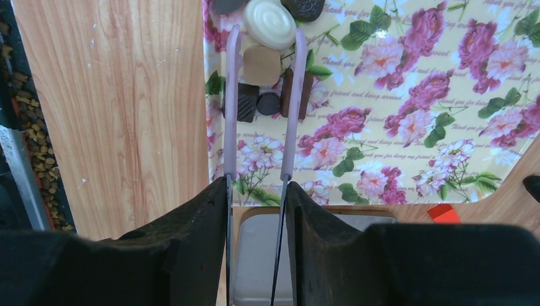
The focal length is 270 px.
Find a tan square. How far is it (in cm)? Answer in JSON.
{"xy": [261, 64], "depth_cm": 19.6}
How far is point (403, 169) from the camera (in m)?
0.273
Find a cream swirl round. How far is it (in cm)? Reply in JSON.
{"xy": [270, 22], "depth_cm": 17.0}
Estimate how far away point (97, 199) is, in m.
0.262
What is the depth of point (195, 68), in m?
0.202
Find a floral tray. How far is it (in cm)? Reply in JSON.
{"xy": [407, 95], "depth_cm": 22.6}
